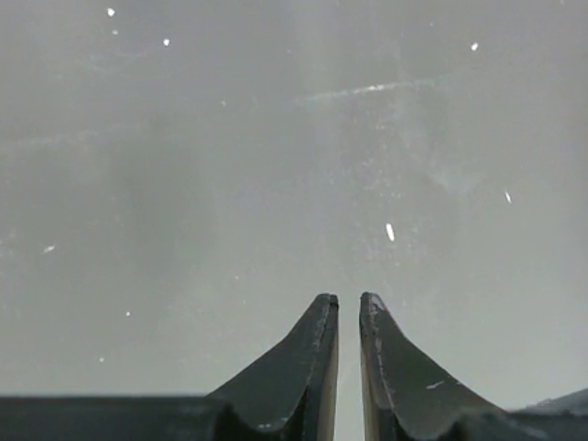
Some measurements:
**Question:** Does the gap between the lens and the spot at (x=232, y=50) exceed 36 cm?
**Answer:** Nope.

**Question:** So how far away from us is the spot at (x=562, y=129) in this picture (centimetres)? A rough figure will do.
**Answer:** Somewhere near 25 cm.

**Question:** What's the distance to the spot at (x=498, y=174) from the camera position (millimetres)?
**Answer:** About 251 mm.

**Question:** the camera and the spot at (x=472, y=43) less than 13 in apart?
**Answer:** Yep.

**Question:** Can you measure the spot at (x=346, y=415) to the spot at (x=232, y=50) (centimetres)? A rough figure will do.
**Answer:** I'd say 18 cm.

